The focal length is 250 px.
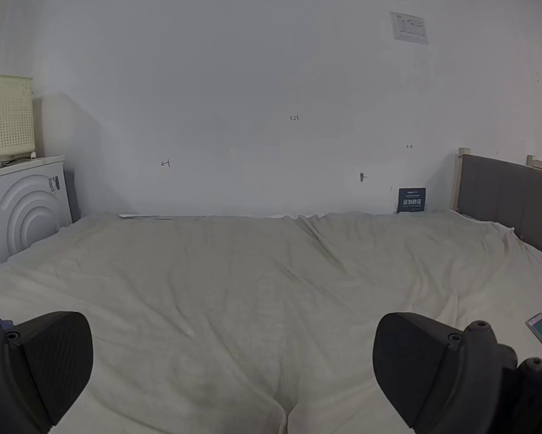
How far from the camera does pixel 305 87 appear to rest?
1075mm

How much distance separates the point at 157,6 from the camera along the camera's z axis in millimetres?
901

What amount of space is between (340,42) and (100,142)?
4.469ft

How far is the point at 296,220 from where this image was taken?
109.3 cm

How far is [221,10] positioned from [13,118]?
4.127 feet

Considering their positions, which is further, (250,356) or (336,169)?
(336,169)

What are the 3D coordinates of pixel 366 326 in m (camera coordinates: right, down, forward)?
(0.207, 0.232, 0.491)

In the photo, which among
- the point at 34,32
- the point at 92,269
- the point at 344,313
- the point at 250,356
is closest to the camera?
the point at 250,356

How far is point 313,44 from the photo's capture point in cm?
100.7

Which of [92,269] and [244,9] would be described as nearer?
[92,269]

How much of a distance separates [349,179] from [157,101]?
103.1cm

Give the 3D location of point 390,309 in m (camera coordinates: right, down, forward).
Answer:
(0.280, 0.215, 0.532)

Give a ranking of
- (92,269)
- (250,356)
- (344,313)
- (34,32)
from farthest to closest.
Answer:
(34,32), (92,269), (344,313), (250,356)

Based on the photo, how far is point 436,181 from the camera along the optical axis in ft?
4.015

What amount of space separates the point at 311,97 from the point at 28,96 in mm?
1572

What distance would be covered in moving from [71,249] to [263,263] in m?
0.693

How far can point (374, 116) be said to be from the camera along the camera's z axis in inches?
44.20

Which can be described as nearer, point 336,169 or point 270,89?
point 270,89

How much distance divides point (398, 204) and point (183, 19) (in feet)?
4.755

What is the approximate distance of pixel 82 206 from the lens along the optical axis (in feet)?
4.048

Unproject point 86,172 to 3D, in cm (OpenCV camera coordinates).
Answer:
(-105.2, -23.9, 117.1)

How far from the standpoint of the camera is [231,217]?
3.708ft

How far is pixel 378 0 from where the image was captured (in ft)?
3.025
